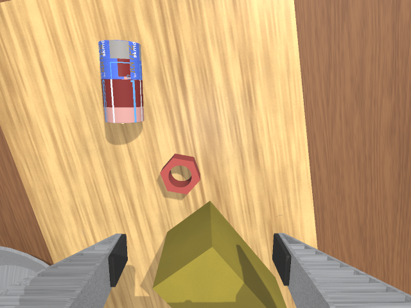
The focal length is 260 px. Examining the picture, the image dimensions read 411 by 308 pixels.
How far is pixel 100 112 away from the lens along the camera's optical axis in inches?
7.42

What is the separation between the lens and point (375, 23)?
0.17m

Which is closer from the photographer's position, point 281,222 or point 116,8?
point 116,8

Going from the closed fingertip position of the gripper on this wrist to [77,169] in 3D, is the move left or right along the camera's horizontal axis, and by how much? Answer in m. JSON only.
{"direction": "left", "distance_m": 0.096}

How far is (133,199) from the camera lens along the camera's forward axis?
20.5cm

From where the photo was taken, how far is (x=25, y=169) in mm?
199

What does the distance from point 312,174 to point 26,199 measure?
0.747 ft

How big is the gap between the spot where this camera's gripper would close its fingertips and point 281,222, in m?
0.10

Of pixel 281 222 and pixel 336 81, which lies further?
pixel 281 222

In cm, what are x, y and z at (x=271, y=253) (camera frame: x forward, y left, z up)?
(21.7, -5.6, -8.4)

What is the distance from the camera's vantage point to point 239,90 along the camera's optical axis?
0.18 metres

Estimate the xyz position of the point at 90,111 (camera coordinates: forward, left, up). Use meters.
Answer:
(0.188, 0.085, 0.031)

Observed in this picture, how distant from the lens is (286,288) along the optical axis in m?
0.23

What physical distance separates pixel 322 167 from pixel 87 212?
190mm

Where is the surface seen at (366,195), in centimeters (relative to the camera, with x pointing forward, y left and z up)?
(20.5, -12.9, -3.3)

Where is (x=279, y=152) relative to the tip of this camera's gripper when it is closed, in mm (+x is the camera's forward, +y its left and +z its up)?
(55, -59, 52)

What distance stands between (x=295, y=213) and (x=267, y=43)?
0.13 meters

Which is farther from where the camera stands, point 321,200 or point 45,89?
point 321,200

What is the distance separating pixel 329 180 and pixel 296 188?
0.086 ft

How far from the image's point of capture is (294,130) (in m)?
0.19

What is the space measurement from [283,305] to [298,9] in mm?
210

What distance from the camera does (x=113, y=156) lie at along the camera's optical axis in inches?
7.74

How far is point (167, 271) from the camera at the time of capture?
15.7 centimetres

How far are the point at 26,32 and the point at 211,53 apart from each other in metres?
0.13
